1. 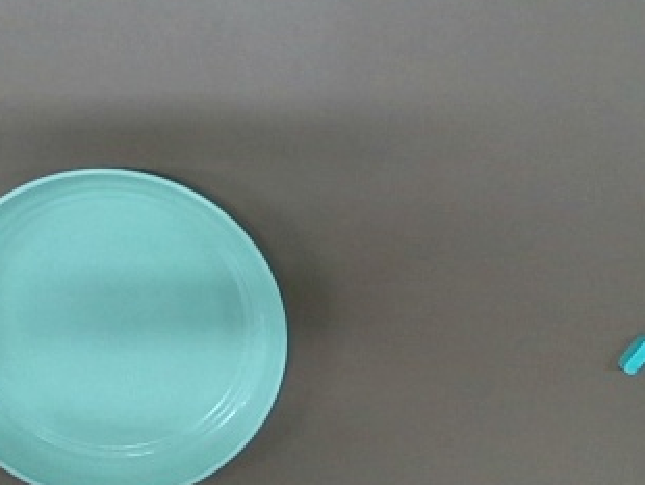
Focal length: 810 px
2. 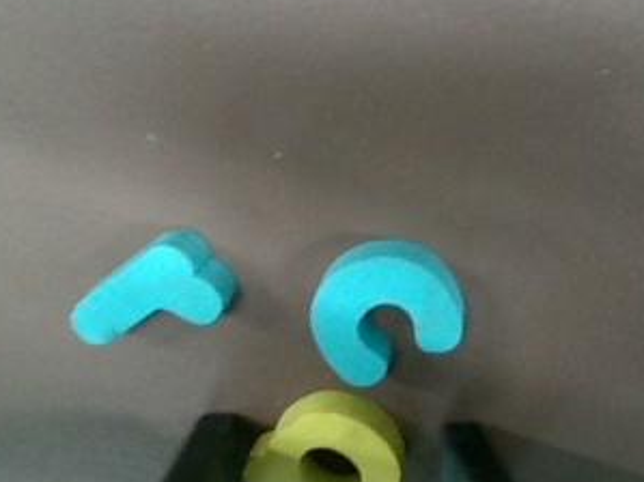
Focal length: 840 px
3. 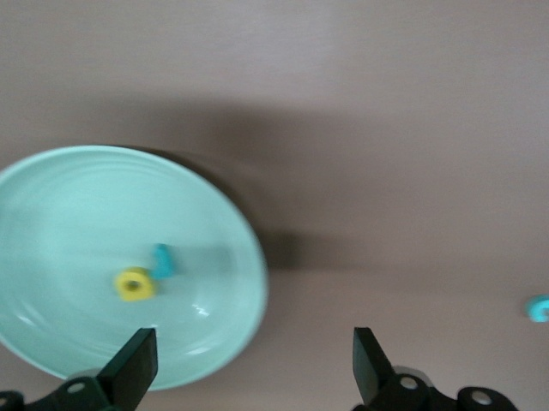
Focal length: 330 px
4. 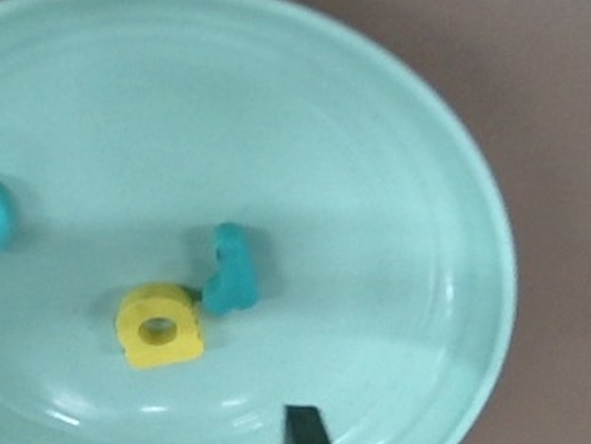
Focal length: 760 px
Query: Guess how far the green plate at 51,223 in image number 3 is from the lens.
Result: The z-distance from the camera to the green plate at 51,223 in image number 3 is 22.8 cm.
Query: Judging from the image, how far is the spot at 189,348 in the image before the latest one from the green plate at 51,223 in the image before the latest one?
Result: Taking depth into account, the spot at 189,348 in the image before the latest one and the green plate at 51,223 in the image before the latest one are 14.0 cm apart.
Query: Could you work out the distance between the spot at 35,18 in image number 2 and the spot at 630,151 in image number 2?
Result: The spot at 35,18 in image number 2 and the spot at 630,151 in image number 2 are 9.8 cm apart.
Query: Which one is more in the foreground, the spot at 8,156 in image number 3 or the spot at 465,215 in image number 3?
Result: In the comparison between the spot at 8,156 in image number 3 and the spot at 465,215 in image number 3, the closer to the camera is the spot at 8,156 in image number 3.
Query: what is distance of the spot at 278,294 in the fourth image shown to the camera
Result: Measured from the camera, the spot at 278,294 in the fourth image shown is 23.2 cm away.
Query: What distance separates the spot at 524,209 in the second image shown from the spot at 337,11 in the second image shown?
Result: The distance separating the spot at 524,209 in the second image shown and the spot at 337,11 in the second image shown is roughly 4.4 cm.
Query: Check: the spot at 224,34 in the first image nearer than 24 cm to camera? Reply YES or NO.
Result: NO
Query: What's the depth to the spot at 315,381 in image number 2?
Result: Seen from the camera, the spot at 315,381 in image number 2 lies at a depth of 15.4 cm.
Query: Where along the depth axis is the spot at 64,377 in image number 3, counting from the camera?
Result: The distance between the lens and the spot at 64,377 in image number 3 is 25.2 cm.
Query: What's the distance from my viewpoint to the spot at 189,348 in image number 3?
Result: The z-distance from the camera to the spot at 189,348 in image number 3 is 27.0 cm.
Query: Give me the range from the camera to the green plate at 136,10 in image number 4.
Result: From the look of it, the green plate at 136,10 in image number 4 is 17.5 cm from the camera.
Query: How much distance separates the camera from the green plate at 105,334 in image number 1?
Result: The green plate at 105,334 in image number 1 is at a depth of 45.5 cm.
